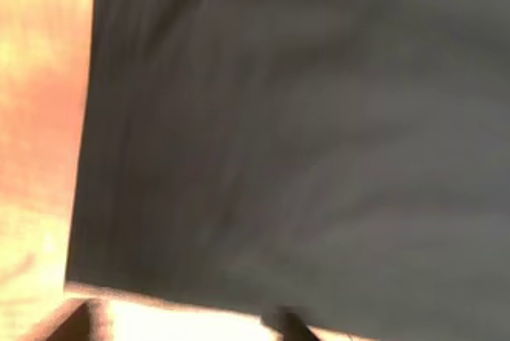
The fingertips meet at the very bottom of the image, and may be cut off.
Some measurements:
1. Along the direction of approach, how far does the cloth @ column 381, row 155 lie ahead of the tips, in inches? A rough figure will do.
Around 5 inches forward.
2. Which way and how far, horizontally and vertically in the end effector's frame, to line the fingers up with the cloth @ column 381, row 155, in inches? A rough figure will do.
It's 3 inches right and 1 inch down in the gripper's frame.
